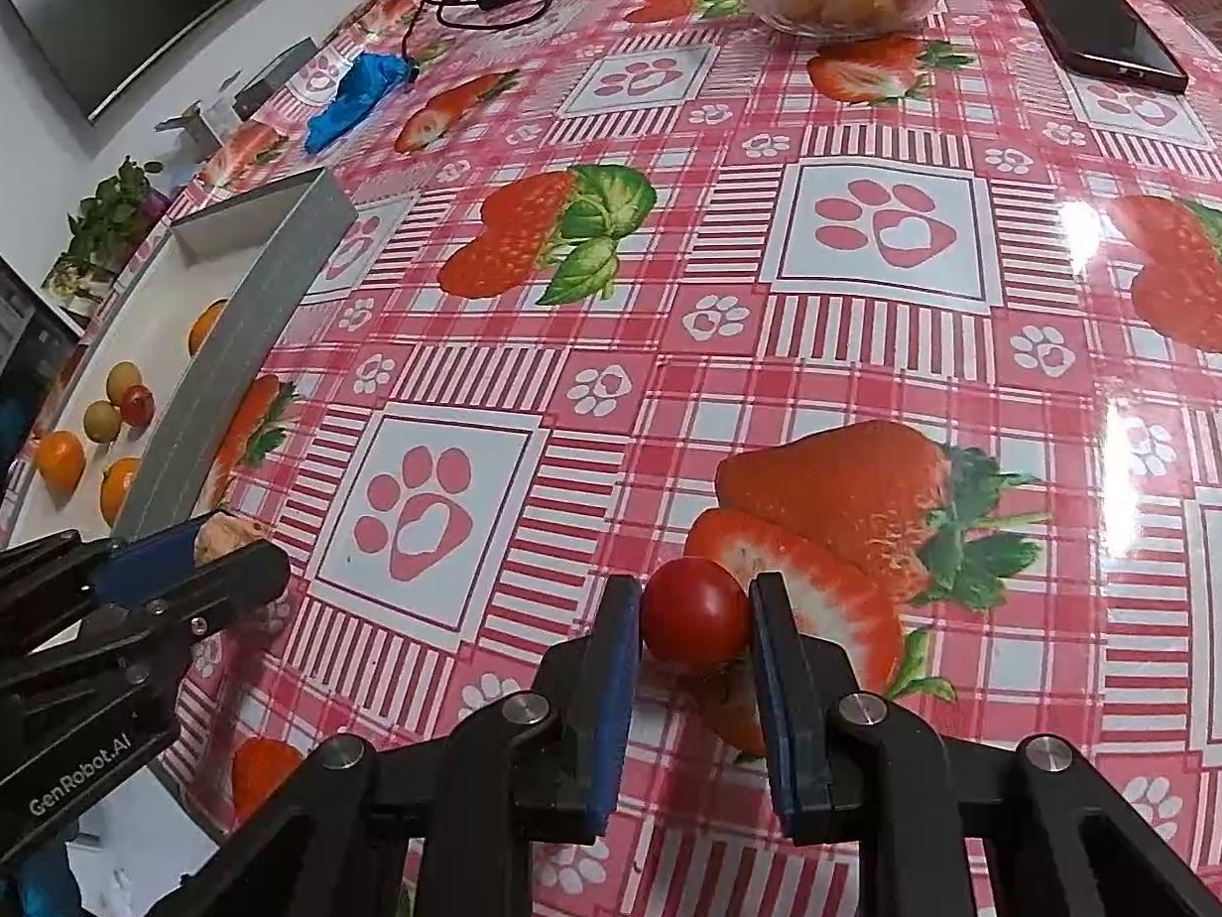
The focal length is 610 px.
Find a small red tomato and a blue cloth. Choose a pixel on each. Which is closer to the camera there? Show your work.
Small red tomato: at (696, 608), depth ≈ 10.9 cm
Blue cloth: at (371, 75), depth ≈ 35.6 cm
Compare the depths: 10.9 < 35.6
Answer: small red tomato
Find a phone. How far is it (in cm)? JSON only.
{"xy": [1087, 22], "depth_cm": 23.4}
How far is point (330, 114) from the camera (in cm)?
37.1
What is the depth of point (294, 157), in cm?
37.3
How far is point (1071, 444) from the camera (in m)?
0.137
